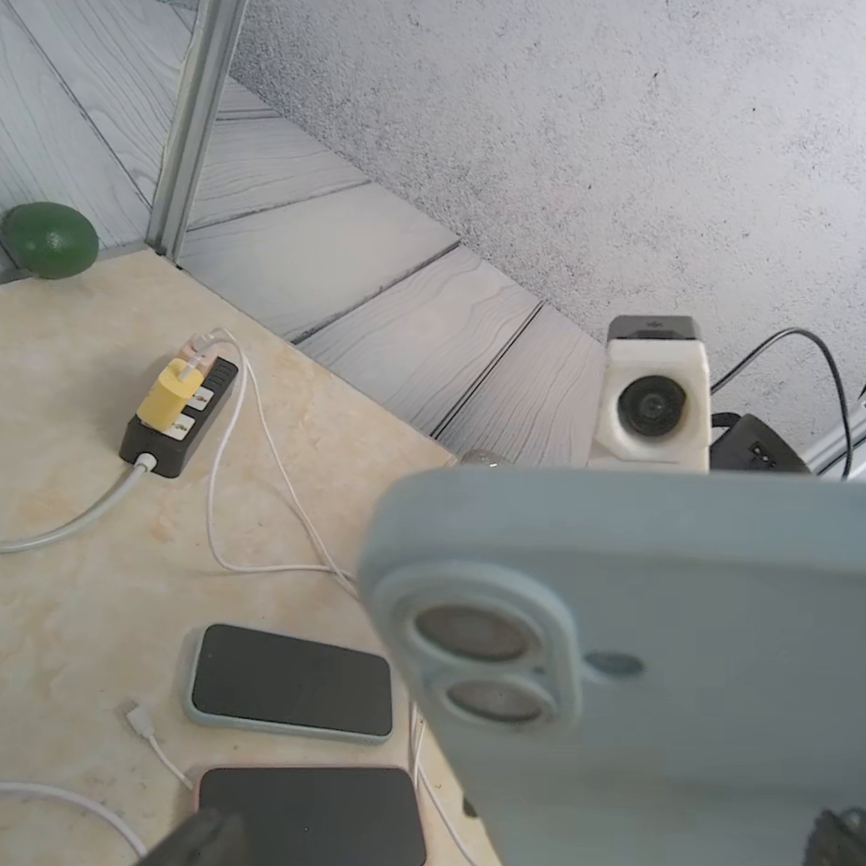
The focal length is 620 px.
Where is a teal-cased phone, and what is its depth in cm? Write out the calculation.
Pixel: (290, 682)
Edge pixels: (180, 671), (392, 695)
Apparent span = √((392 − 180)² + (695 − 671)²) = 213 px
Physical span ≈ 15.0 cm
Distance from the camera = focal length × physical span / apparent span = 620 × 15.0 / 213 = 43.7 cm
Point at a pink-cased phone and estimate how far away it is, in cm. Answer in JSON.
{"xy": [313, 826], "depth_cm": 38.2}
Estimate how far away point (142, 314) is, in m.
0.64
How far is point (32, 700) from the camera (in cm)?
35.6
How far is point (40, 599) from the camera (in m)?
0.40
